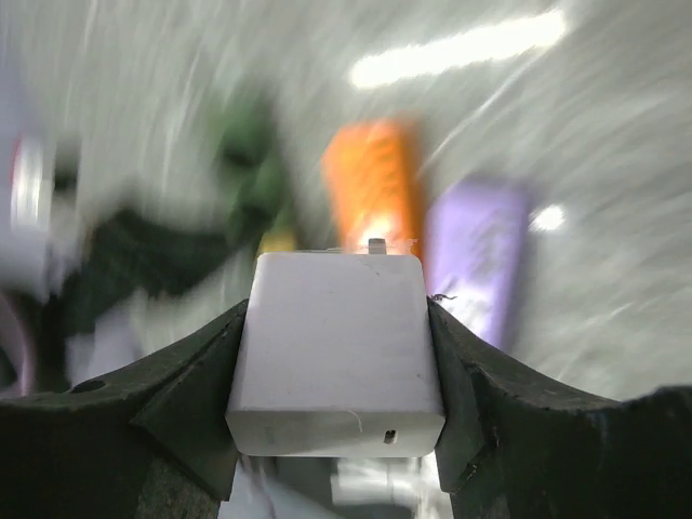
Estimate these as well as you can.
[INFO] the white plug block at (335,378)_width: 5.1 cm.
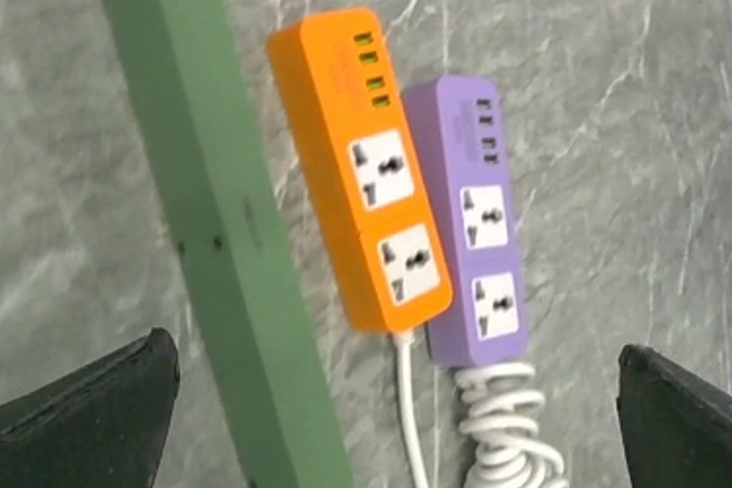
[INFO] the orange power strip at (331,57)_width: 5.5 cm.
